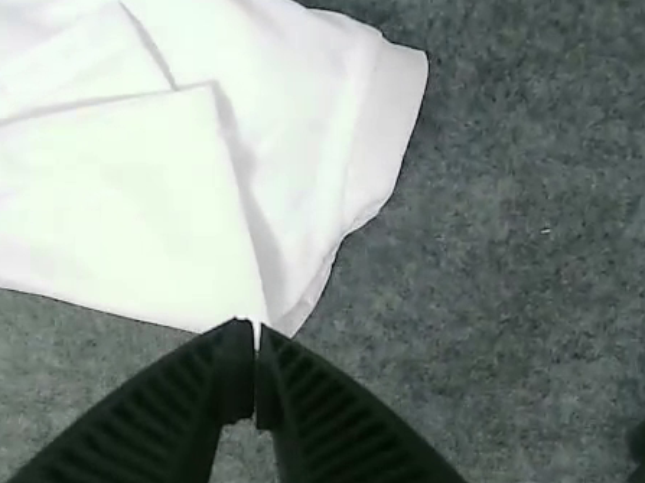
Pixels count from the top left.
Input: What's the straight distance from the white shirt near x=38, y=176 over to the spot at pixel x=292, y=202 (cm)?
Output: The distance is about 8.5 centimeters.
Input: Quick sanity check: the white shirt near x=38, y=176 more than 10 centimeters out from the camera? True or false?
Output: True
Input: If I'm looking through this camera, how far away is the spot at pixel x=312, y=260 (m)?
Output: I'd estimate 0.225 meters.
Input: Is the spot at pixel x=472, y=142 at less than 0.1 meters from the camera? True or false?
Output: False
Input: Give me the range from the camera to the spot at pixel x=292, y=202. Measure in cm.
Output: That's 22.8 centimeters.
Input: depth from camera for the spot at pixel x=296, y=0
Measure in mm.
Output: 227 millimeters from the camera.
